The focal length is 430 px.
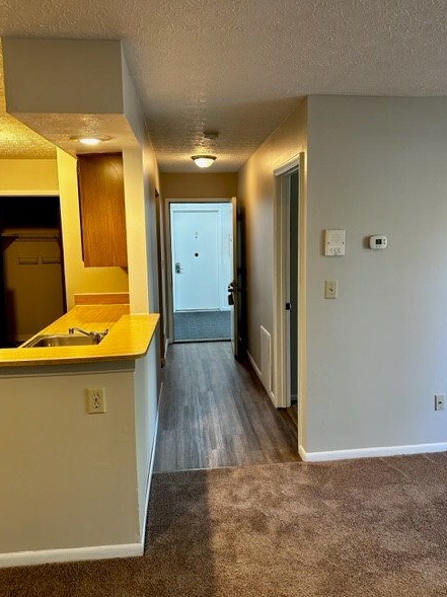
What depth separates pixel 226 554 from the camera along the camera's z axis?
2.05 m

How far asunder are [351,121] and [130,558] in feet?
8.79

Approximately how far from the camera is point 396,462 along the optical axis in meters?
2.83

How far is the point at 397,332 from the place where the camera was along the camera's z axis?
2827 mm

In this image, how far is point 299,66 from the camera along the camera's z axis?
6.86ft

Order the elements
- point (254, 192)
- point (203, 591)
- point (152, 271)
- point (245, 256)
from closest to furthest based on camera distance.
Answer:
1. point (203, 591)
2. point (152, 271)
3. point (254, 192)
4. point (245, 256)

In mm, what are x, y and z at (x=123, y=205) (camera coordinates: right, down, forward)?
(-685, -638, 2940)

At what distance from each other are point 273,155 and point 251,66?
1.50 meters

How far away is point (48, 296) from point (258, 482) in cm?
471

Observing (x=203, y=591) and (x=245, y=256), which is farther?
(x=245, y=256)

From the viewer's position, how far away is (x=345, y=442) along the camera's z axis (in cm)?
288

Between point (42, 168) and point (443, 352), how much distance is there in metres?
4.13

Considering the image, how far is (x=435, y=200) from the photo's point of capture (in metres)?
2.75

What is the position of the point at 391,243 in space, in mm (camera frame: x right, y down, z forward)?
(1082, -352, 2740)

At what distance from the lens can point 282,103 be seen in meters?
2.73

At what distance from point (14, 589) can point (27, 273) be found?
504 centimetres

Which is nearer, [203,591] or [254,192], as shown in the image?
[203,591]

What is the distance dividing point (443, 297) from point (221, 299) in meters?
6.30

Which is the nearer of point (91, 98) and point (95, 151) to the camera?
point (91, 98)

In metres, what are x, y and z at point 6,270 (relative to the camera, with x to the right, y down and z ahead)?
(-3.11, -0.41, 6.22)

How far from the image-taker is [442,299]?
2842 millimetres

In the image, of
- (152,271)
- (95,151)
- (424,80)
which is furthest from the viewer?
(152,271)

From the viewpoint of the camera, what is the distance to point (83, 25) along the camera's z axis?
168 cm
